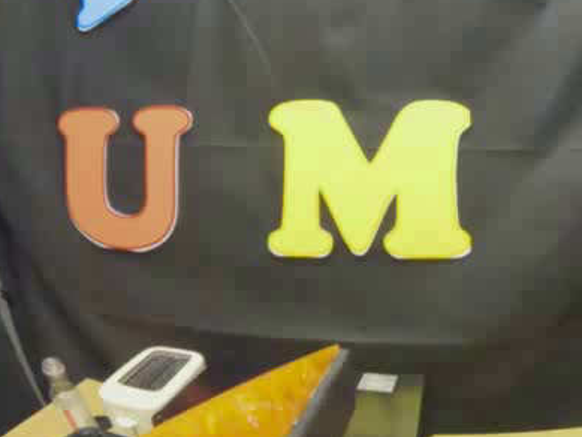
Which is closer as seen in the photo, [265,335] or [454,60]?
[454,60]

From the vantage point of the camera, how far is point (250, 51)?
0.824 metres

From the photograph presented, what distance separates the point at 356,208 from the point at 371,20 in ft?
1.225

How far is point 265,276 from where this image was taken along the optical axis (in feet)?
2.826

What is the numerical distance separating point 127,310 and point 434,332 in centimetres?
59.8

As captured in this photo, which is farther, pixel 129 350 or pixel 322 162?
pixel 129 350

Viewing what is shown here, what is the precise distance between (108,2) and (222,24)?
0.306 m

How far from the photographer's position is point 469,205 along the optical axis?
0.755 metres

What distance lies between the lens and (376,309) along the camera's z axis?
2.663 ft

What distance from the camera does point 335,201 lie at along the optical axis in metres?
0.820

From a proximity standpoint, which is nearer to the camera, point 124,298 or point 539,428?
point 539,428

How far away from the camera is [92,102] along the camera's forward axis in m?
0.910

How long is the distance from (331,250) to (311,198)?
0.351 ft

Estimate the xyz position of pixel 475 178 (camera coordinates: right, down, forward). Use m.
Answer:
(0.300, -0.074, 0.747)

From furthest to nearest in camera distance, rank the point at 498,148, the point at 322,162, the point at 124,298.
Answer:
the point at 124,298 → the point at 322,162 → the point at 498,148

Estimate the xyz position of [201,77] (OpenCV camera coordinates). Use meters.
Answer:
(-0.182, -0.284, 0.853)

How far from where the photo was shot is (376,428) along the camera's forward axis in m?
0.527

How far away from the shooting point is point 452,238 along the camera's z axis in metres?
0.769

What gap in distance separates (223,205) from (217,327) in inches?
10.08

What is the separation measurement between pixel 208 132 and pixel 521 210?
0.570 metres

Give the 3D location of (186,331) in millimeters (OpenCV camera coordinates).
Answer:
(-218, 247, 901)

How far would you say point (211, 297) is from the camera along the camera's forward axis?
88.6cm

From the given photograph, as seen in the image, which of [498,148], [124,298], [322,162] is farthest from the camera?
[124,298]
